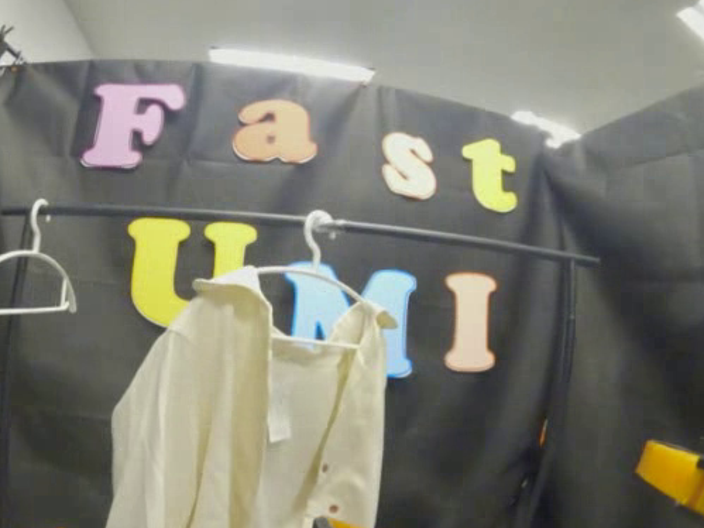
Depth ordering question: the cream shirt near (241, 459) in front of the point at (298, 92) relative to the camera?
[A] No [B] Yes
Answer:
[B] Yes
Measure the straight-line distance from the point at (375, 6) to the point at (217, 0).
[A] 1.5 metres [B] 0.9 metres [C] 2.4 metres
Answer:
[B] 0.9 metres
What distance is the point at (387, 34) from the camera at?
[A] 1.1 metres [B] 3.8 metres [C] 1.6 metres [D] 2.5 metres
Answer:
[D] 2.5 metres
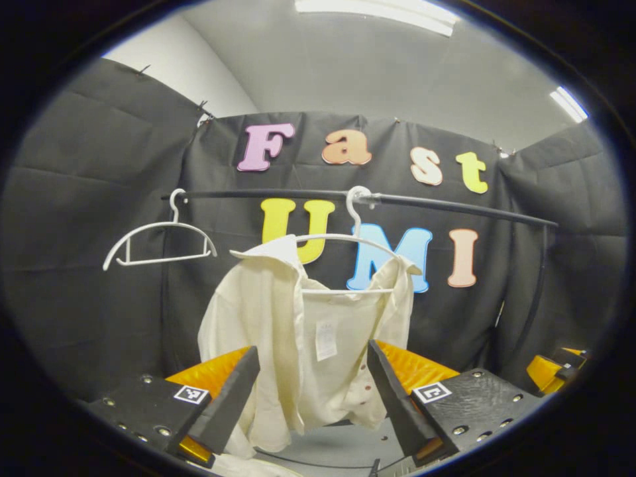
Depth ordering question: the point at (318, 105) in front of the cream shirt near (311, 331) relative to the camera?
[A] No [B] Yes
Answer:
[A] No
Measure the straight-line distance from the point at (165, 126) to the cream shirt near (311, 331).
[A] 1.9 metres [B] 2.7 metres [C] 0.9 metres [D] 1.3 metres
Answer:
[D] 1.3 metres
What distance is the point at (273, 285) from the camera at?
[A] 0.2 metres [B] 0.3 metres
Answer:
[B] 0.3 metres
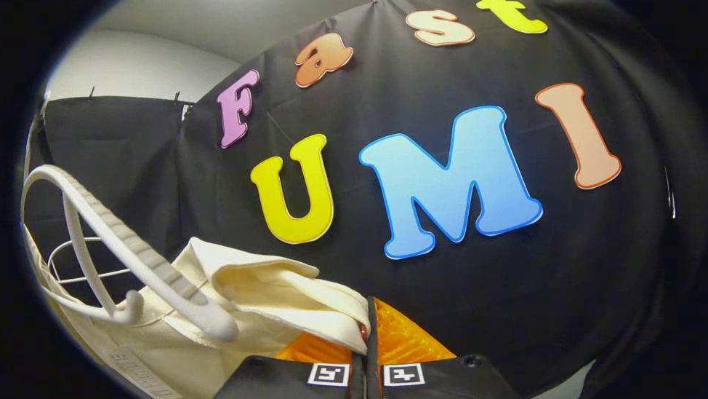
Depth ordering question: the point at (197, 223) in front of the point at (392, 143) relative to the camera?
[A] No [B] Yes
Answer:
[A] No
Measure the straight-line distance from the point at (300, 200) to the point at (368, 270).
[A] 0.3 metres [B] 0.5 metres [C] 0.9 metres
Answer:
[A] 0.3 metres
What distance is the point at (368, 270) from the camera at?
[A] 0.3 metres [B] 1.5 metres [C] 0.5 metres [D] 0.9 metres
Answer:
[C] 0.5 metres
